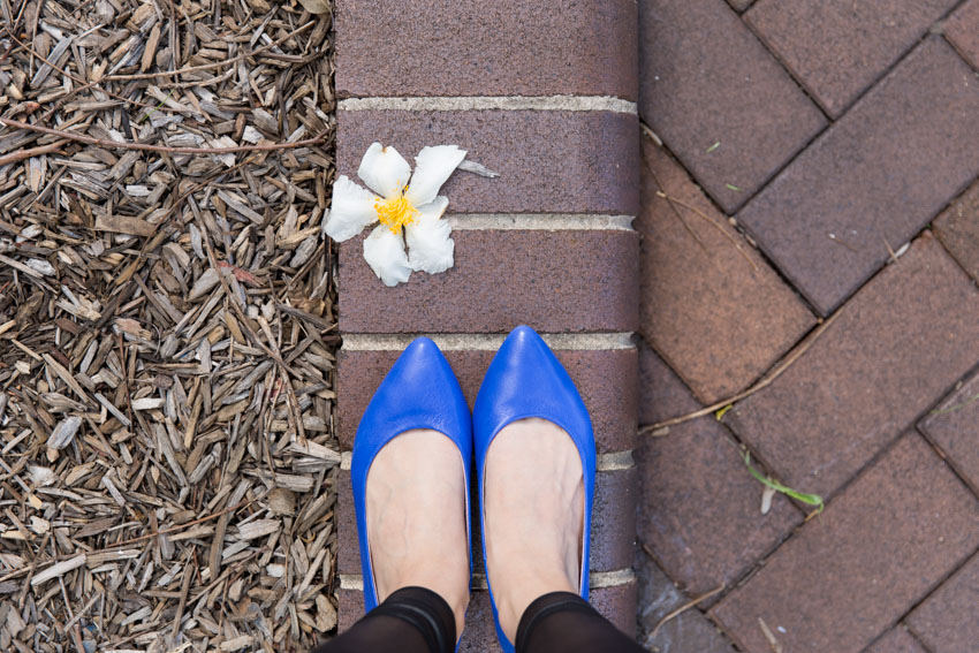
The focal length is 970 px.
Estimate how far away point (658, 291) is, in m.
0.702
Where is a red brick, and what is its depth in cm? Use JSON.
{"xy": [516, 154], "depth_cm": 62.6}
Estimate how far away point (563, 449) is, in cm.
67.9
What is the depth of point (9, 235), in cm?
67.5
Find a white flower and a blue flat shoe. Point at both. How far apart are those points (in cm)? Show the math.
White flower: pixel (397, 211), depth ≈ 62.6 cm
Blue flat shoe: pixel (401, 414), depth ≈ 66.3 cm
Difference in the image plane ≈ 13.4 cm
Depth difference = 66.3 - 62.6 = 3.7 cm
Distance = √(difference in the image plane² + depth difference²) = √(13.4² + 3.7²) = 13.9 cm
